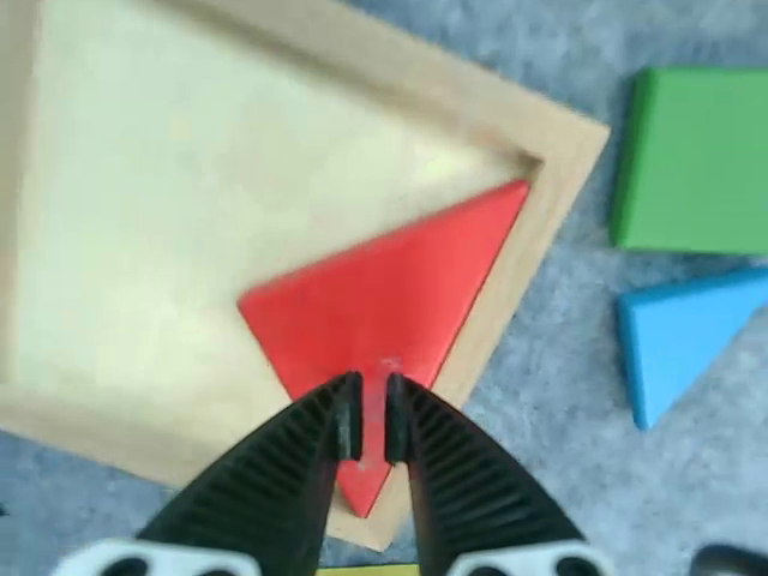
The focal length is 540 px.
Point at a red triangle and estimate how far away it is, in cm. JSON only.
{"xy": [384, 289], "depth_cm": 11.8}
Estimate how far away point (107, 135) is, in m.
0.114
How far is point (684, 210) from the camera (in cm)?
10.9
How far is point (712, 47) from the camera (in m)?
0.106
